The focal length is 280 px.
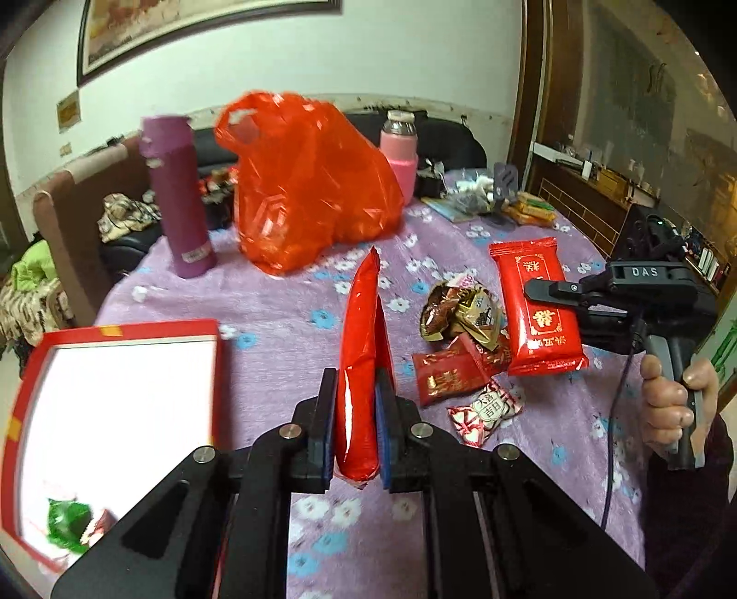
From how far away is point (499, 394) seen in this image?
0.207 meters

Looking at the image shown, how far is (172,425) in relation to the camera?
0.184 metres

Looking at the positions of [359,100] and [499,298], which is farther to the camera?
[359,100]

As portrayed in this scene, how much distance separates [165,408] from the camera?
195 mm

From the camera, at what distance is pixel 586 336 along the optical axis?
0.636 ft

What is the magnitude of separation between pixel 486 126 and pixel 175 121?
195.3 centimetres

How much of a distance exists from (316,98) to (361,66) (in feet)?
1.115

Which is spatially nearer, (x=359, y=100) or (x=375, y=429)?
(x=375, y=429)

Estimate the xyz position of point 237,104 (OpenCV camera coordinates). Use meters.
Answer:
(-0.147, -0.249, 0.273)

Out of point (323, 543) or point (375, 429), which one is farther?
point (323, 543)

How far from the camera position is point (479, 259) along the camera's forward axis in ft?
1.259

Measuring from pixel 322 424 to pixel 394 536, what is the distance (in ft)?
0.462

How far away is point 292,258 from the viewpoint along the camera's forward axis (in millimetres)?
347

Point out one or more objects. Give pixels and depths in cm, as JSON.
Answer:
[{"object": "purple flask", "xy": [177, 198], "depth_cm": 27.8}, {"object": "small red packet", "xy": [445, 376], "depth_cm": 22.5}, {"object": "big red plastic bag", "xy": [308, 184], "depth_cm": 32.8}, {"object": "white-red candy", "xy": [486, 410], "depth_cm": 20.0}, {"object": "brown-gold packet", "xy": [461, 314], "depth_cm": 26.2}, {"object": "red snack packet", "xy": [361, 350], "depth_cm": 10.9}]

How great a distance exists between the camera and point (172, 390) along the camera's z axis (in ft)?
0.688

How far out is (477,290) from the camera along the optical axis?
0.284 m

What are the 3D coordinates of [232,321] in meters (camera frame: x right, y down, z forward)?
(-0.131, 0.021, 0.286)

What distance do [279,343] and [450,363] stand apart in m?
0.161
